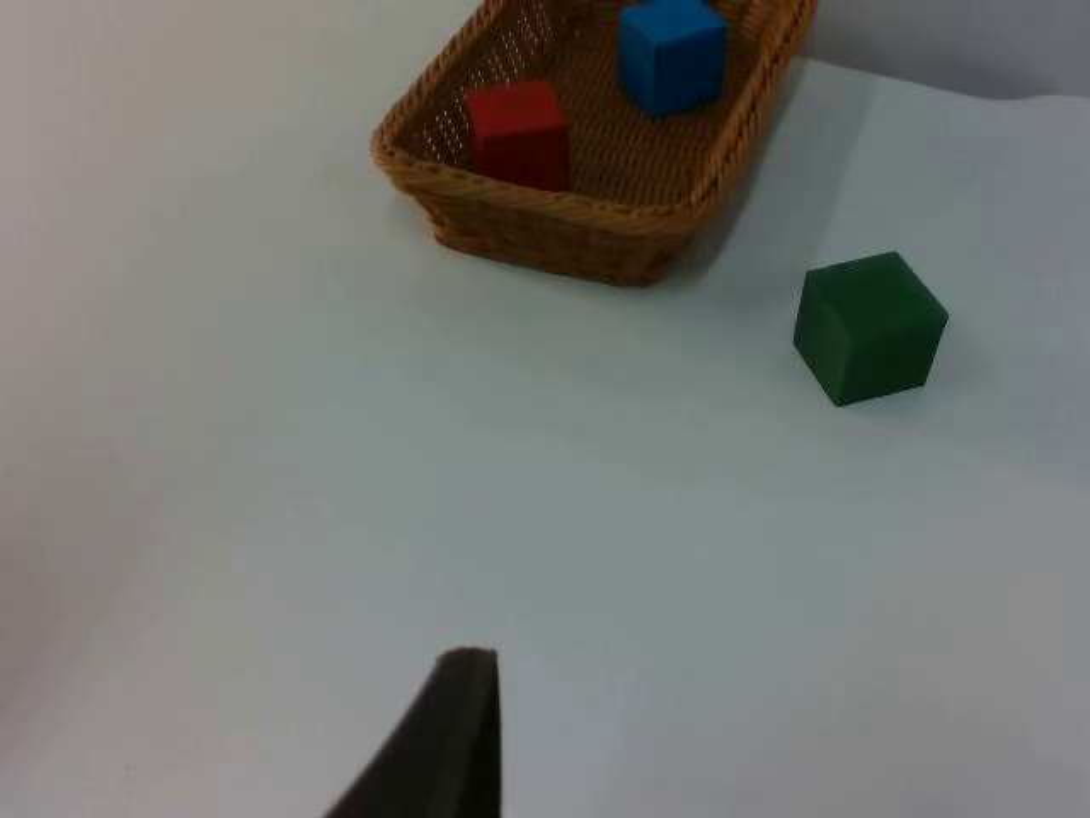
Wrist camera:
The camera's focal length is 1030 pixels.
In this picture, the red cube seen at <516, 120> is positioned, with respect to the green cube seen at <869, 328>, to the left.
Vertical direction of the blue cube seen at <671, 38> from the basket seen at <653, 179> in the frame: up
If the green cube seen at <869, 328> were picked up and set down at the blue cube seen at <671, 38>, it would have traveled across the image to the left.
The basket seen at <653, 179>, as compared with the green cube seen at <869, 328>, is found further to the left in the image.
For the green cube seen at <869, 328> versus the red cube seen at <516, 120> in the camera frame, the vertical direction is down.
